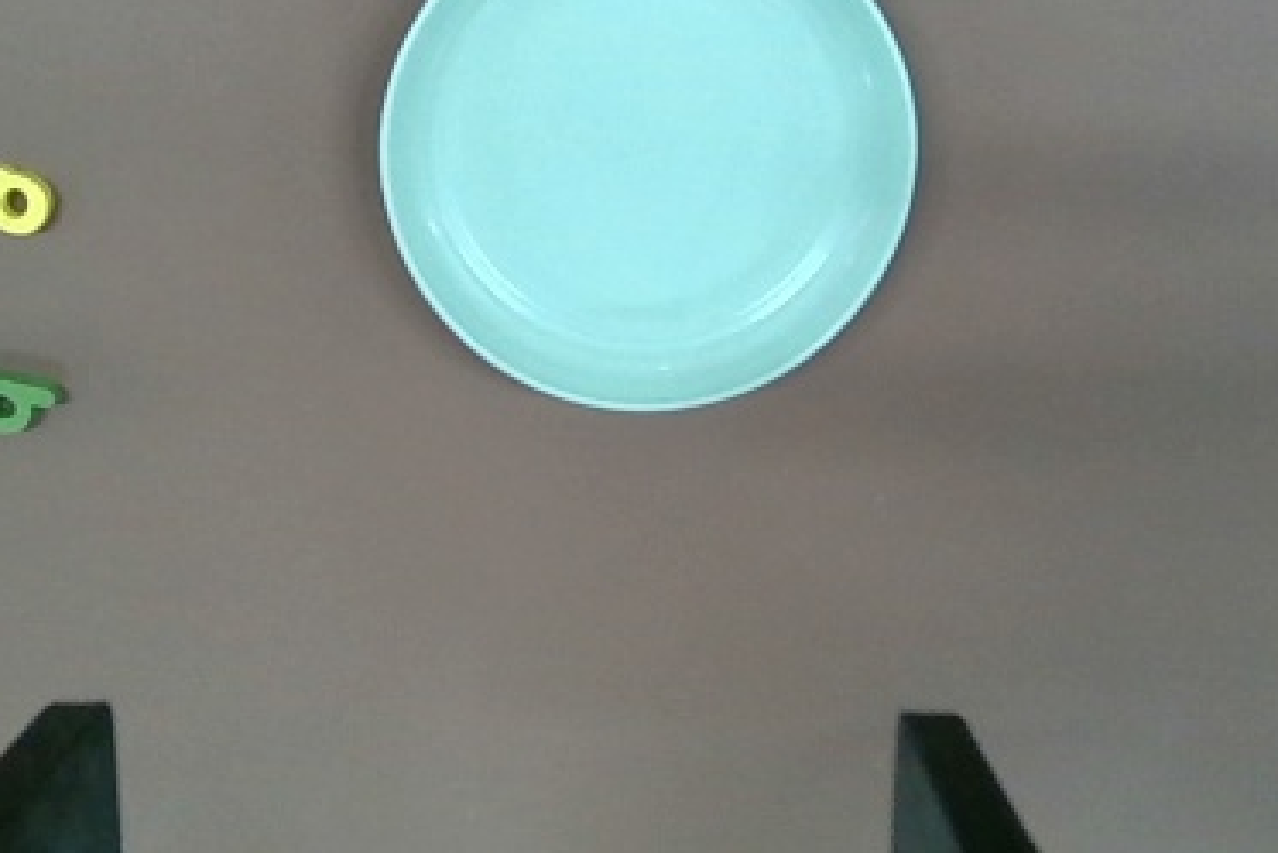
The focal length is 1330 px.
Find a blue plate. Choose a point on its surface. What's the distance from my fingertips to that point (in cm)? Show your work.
Where the fingertips would meet: at (517, 741), depth ≈ 16.4 cm
Blue plate: at (652, 114), depth ≈ 50.8 cm
Ahead = object depth - fingertip depth = 50.8 - 16.4 = 34.4 cm
Right of the fingertips ≈ 2.9 cm
Down from the fingertips ≈ -11.5 cm
Distance = √(ahead² + right² + down²) = √(34.4² + 2.9² + (-11.5)²) = 36.4 cm
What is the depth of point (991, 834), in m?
0.120
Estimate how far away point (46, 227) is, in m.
0.523
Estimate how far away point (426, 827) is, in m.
0.610
